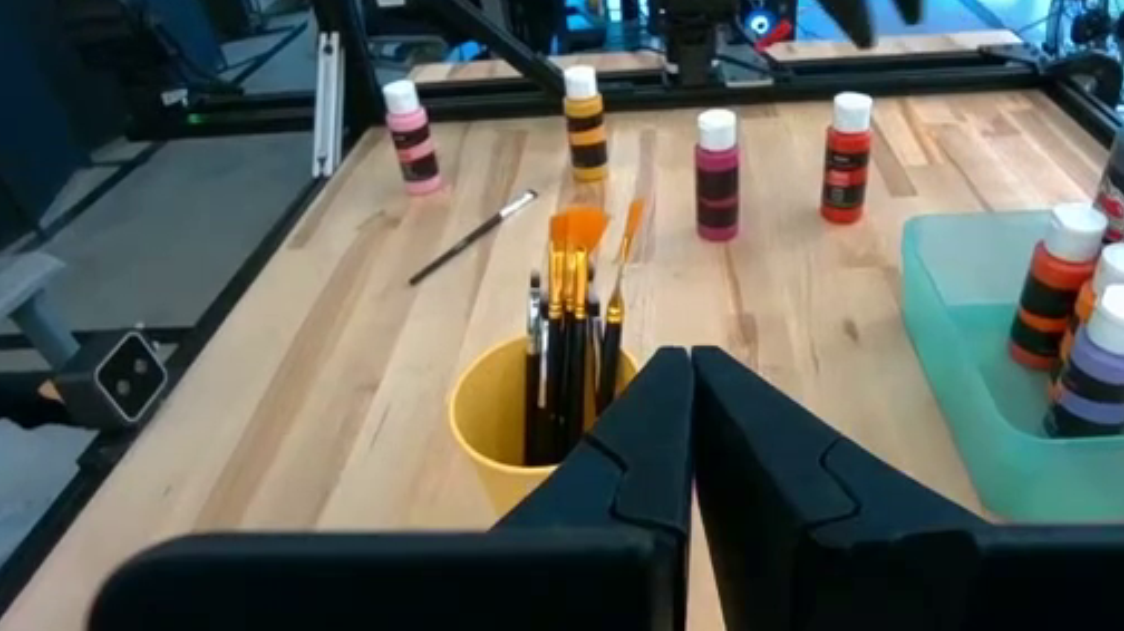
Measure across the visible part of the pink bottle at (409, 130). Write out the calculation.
Actual size: about 10.1 cm
Opposite edges: (394, 81), (429, 192)
Size in the image = sqrt((429 - 394)^2 + (192 - 81)^2) = 116 px
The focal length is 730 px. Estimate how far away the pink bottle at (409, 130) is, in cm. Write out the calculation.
Distance = focal length * actual size / size in the image = 730 * 10.1 / 116 = 63.6 cm
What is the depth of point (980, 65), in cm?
77.7
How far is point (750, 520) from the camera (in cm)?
7.6
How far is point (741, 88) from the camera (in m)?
0.764
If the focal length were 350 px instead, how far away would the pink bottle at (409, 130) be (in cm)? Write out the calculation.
Distance = focal length * actual size / size in the image = 350 * 10.1 / 116 = 30.5 cm
